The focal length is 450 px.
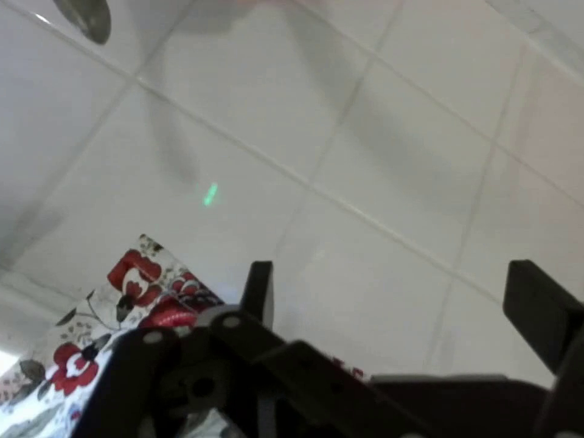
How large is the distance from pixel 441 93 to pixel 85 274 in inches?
9.98

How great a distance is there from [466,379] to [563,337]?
49 millimetres

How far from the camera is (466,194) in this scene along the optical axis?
11.93 inches

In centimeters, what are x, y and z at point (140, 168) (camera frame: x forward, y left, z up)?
(23.0, 7.7, 2.5)

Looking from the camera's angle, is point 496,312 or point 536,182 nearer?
point 496,312

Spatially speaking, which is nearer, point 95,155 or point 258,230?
point 95,155

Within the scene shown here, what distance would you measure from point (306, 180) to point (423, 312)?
11.0cm

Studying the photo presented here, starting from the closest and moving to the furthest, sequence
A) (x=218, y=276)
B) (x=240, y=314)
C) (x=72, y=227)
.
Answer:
(x=240, y=314) < (x=72, y=227) < (x=218, y=276)

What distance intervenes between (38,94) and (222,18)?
0.356ft

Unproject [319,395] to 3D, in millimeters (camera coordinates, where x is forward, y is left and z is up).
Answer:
(82, -5, -33)

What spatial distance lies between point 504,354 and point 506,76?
0.21 meters

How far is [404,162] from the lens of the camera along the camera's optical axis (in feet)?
0.95

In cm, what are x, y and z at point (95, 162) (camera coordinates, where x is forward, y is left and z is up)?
(22.3, 9.6, 2.8)

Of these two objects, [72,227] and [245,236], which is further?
[245,236]

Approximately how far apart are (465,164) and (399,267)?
9.4 cm

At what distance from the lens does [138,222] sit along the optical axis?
0.22 meters

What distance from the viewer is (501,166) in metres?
0.32

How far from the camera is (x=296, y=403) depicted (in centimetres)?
8.3

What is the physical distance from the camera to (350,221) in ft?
0.88

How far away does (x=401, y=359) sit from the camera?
0.26 meters

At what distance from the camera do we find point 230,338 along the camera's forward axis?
4.29 inches

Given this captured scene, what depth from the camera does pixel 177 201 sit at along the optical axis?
233mm

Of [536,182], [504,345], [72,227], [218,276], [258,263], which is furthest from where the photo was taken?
[536,182]
